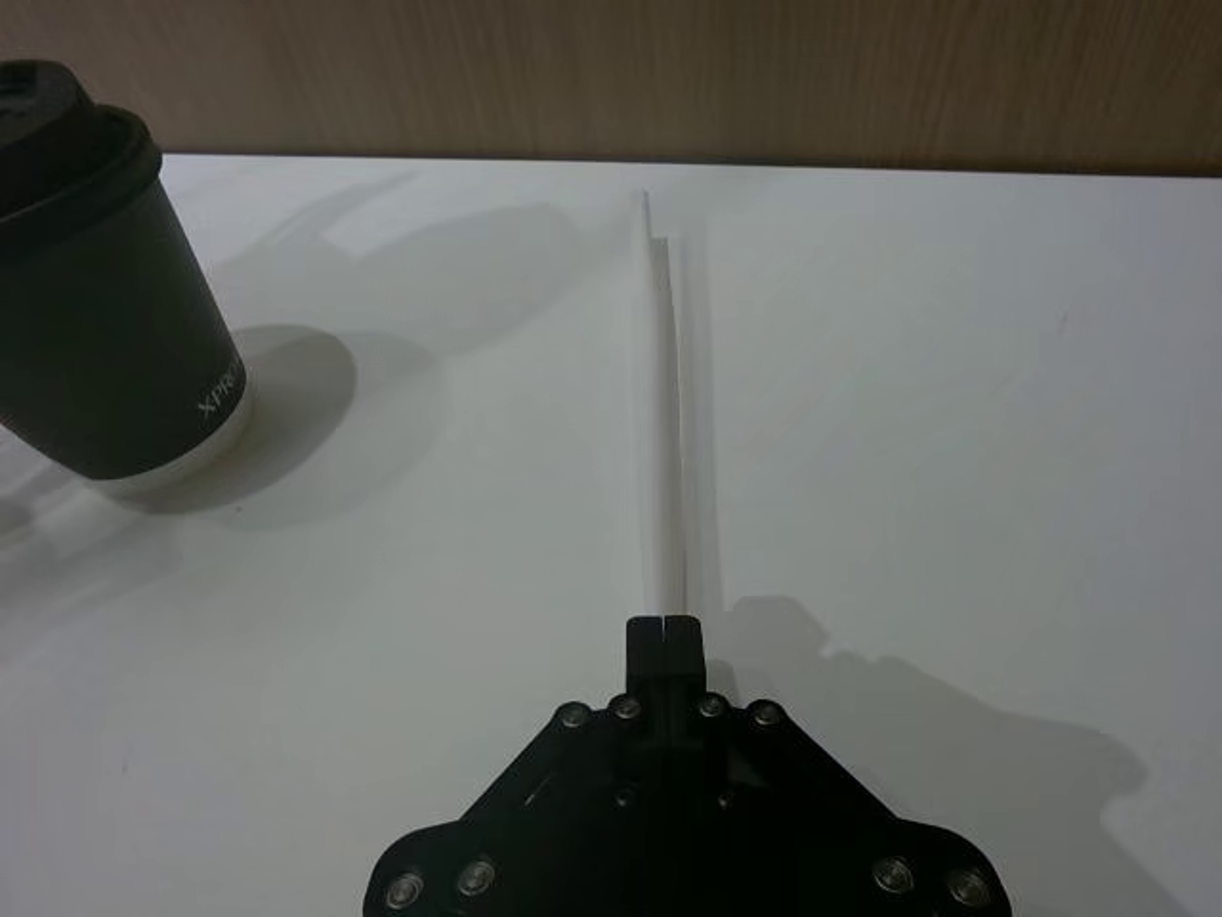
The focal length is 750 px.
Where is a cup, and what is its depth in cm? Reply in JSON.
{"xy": [105, 287], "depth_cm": 19.0}
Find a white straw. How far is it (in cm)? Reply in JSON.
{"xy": [663, 383], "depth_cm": 25.3}
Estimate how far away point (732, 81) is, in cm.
32.2
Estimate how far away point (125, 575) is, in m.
0.223
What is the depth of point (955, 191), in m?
0.309
